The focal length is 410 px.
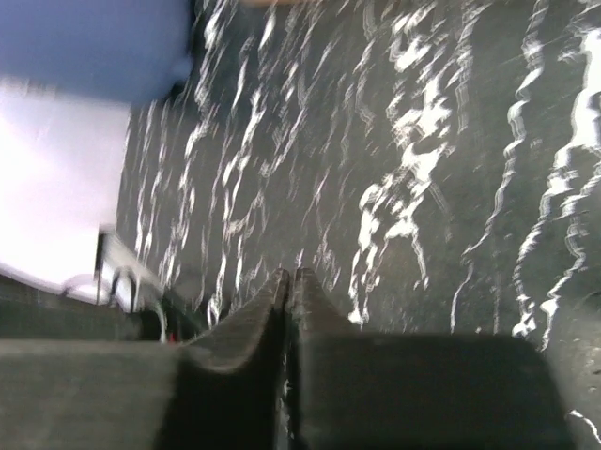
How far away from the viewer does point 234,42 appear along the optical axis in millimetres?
481

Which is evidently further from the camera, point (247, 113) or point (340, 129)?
point (247, 113)

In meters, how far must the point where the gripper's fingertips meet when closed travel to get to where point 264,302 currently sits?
0.043

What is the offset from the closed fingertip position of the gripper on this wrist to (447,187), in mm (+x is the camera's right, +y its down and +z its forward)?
(105, -44, 127)

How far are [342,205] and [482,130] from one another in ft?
0.421

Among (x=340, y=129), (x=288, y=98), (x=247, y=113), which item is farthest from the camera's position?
(x=247, y=113)

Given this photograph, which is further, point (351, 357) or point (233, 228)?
point (233, 228)

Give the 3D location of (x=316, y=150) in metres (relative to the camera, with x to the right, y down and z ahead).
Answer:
(0.015, -0.068, 0.372)

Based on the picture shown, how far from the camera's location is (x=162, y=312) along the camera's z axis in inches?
22.76

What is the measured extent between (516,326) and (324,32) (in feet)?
0.955

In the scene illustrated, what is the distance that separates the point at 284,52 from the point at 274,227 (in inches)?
6.98

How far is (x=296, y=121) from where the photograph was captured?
396mm

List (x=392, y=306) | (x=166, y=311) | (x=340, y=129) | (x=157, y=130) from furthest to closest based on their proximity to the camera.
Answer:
(x=157, y=130), (x=166, y=311), (x=340, y=129), (x=392, y=306)

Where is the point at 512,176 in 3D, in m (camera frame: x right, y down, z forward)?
(0.130, -0.030, 0.245)

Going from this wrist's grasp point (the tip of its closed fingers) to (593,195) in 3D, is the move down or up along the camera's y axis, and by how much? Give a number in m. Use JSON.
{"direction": "up", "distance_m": 0.035}

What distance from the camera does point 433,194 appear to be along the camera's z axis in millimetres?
284

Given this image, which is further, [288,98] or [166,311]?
[166,311]

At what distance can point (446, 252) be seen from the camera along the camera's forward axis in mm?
275

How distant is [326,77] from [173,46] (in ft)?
0.854

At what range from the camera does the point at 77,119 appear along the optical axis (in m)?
0.724

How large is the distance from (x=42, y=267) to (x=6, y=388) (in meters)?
0.869

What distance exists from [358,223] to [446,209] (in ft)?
0.259

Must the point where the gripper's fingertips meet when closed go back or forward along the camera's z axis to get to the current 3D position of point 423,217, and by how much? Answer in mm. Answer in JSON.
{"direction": "forward", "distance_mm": 140}

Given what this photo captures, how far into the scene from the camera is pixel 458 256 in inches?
10.57

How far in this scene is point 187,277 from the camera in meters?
0.552

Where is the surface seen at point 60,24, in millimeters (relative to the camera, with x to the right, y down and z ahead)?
(-253, -212, 435)

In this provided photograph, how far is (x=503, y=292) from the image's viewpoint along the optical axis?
24.6 centimetres
